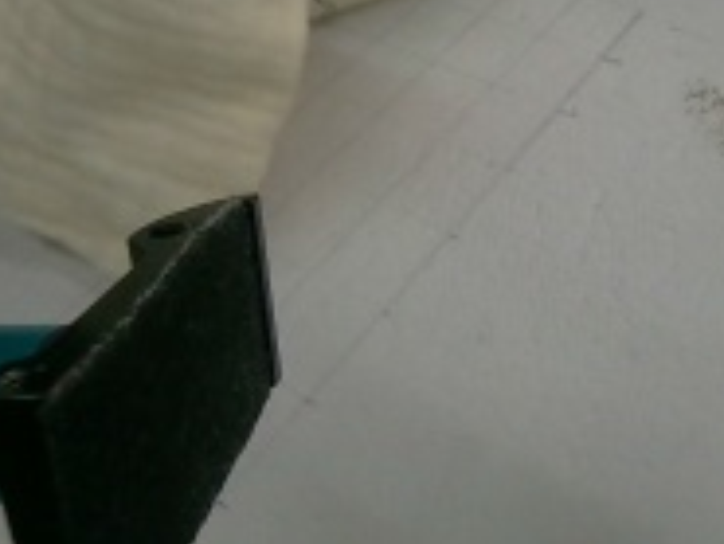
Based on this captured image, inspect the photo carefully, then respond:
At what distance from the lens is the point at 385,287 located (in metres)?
0.185

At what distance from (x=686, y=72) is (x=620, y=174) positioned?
4.1 cm

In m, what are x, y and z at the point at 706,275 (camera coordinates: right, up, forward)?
(0.072, -0.001, 0.170)

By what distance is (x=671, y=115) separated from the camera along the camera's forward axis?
0.200 meters

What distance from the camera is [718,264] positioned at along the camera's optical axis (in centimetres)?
17.1

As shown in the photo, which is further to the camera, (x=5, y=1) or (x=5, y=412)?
(x=5, y=1)

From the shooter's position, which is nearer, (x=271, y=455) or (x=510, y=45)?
(x=271, y=455)

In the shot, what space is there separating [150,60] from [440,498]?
9.9cm

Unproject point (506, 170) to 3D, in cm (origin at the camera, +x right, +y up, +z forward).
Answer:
(3.5, 2.4, 19.9)

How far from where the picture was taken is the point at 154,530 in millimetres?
82

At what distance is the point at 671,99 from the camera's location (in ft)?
0.667

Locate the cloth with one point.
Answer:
[68,29]

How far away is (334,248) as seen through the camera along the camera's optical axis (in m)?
0.195

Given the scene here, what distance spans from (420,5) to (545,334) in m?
0.119

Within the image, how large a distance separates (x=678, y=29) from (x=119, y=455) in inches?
7.72

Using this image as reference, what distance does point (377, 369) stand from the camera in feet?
0.569

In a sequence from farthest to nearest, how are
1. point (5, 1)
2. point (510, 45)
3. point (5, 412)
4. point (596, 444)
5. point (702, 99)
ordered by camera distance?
point (510, 45) → point (702, 99) → point (5, 1) → point (596, 444) → point (5, 412)

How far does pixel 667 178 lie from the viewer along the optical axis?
0.188m
